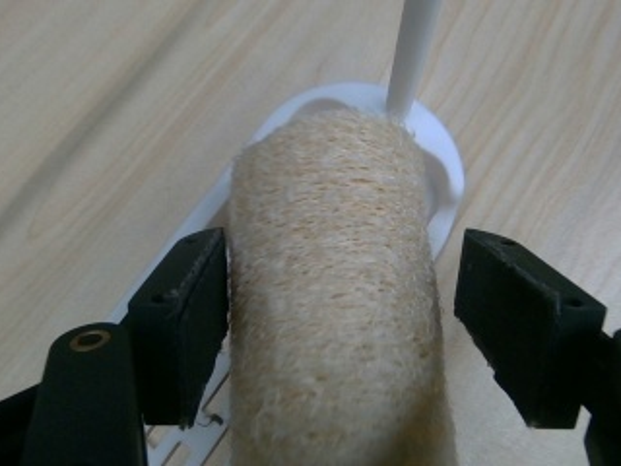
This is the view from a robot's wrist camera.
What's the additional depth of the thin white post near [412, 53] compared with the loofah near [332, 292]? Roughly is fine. The thin white post near [412, 53] is farther by 3 cm.
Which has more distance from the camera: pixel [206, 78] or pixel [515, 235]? My answer is pixel [206, 78].
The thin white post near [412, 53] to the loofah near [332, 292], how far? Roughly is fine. Roughly 6 cm in a straight line.
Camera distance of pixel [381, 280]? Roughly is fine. 7 cm, roughly.
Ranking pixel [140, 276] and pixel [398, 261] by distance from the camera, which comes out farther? I think pixel [140, 276].
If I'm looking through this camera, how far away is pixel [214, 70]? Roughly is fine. 16 cm from the camera.
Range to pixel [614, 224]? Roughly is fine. Around 13 cm.
